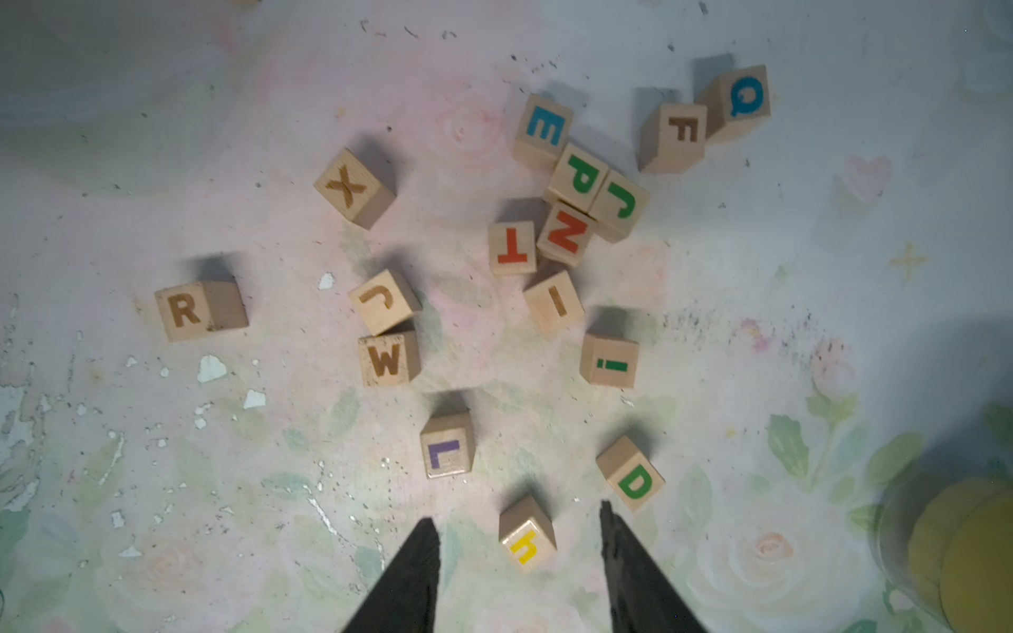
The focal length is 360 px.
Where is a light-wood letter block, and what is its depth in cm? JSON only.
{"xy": [631, 476], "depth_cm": 23.8}
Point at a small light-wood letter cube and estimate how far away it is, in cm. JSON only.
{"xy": [385, 301], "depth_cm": 22.5}
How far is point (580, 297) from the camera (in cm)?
25.8
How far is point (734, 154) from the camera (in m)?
0.25
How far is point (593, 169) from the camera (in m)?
0.22
